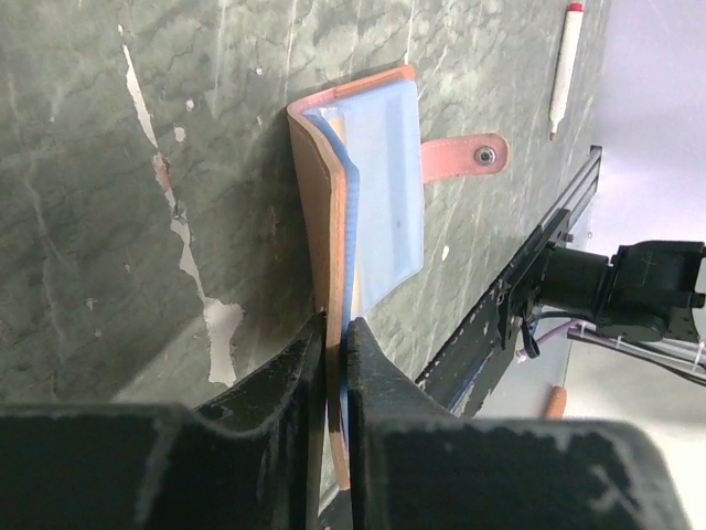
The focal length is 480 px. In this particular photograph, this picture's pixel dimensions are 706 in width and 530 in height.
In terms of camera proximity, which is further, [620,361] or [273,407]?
[620,361]

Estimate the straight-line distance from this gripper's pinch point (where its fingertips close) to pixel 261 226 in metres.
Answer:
0.05

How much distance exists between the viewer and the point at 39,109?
106 mm

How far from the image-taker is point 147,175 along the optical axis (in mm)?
130

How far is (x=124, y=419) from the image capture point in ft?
0.11

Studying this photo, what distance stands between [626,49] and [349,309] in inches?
25.45

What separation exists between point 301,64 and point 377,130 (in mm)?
44

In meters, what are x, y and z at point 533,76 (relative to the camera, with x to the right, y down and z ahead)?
(0.142, -0.148, 0.373)

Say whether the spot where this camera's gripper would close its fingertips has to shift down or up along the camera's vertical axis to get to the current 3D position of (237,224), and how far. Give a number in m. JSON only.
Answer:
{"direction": "up", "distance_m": 0.032}

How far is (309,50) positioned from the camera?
0.556 ft

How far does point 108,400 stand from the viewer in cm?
13.6

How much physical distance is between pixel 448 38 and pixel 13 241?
0.22 metres

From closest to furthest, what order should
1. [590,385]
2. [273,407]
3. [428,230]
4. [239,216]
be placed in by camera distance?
[273,407] → [239,216] → [428,230] → [590,385]

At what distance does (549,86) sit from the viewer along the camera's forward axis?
0.41 metres

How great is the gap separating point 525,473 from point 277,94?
154 millimetres

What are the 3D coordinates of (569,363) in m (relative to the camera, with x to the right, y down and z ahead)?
(0.417, 0.190, 0.905)

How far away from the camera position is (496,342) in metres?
0.44

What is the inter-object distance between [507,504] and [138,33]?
5.21 inches

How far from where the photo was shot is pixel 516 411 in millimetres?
603

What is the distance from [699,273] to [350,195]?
38.1 centimetres

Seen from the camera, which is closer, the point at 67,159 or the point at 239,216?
the point at 67,159

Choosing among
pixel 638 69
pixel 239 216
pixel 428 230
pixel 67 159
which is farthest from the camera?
pixel 638 69

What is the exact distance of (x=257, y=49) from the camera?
5.95 inches

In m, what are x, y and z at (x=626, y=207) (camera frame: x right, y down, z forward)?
(0.404, -0.086, 0.696)

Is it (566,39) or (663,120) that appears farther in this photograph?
(663,120)

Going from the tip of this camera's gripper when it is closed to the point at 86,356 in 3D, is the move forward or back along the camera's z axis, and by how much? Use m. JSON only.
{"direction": "back", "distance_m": 0.021}

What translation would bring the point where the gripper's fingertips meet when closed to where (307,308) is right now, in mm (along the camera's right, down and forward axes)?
(-15, 0, 52)
